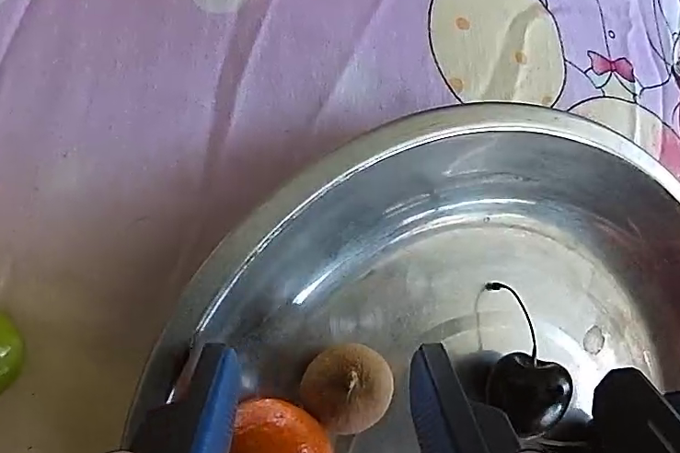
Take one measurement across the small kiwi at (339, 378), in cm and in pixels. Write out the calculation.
Physical size ≈ 2.5 cm
Edge pixels: (315, 356), (381, 418)
Size in pixels = sqrt((381 - 315)^2 + (418 - 356)^2) = 91 px
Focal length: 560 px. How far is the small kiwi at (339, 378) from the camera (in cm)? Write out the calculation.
Distance from the camera = focal length * physical size / size in pixels = 560 * 2.5 / 91 = 15.4 cm
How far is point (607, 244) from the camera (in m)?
0.186
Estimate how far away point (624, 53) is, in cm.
20.8
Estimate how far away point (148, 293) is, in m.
0.150
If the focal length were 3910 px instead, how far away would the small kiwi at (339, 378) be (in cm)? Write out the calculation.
Distance from the camera = focal length * physical size / size in pixels = 3910 * 2.5 / 91 = 107.4 cm
